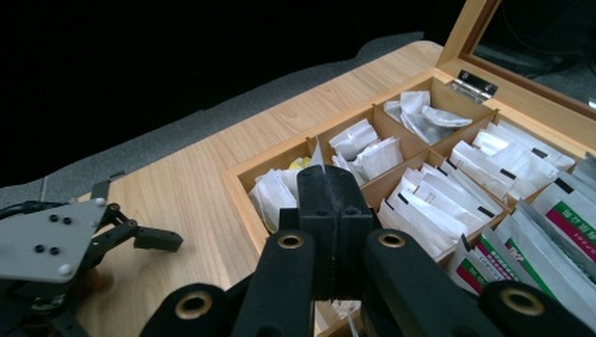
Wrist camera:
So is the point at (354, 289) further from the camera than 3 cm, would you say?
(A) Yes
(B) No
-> (A)
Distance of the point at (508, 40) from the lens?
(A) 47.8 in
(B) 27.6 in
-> (A)
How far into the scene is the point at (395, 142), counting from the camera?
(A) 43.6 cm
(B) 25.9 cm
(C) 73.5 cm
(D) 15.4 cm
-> (B)
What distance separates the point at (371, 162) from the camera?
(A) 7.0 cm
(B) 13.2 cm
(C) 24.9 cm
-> (C)
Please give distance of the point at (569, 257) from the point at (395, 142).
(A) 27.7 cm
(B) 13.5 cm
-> (B)
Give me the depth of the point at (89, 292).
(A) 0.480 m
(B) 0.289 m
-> (B)
